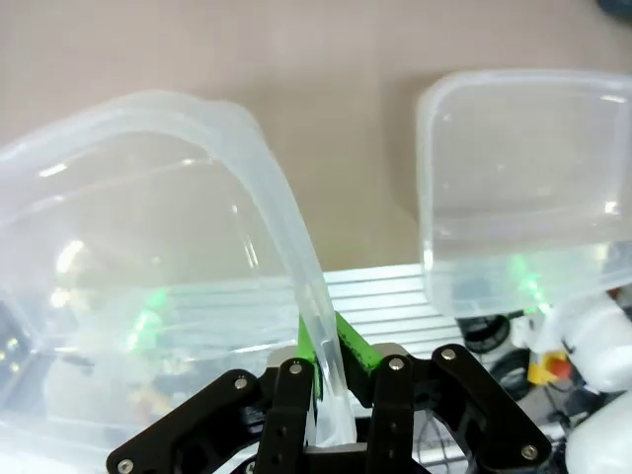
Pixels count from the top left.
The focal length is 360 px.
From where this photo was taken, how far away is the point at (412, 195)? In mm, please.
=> From the viewpoint of this photo, the point at (412, 195) is 350 mm away.
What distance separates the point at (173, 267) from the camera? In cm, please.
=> The distance from the camera to the point at (173, 267) is 36.2 cm.
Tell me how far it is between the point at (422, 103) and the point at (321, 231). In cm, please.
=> The point at (321, 231) lies at a distance from the point at (422, 103) of about 16.4 cm.
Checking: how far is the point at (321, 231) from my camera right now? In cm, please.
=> The distance between the lens and the point at (321, 231) is 37.2 cm.
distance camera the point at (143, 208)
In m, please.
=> From the lens, the point at (143, 208) is about 0.338 m away.
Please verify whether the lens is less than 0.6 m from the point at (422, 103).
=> Yes
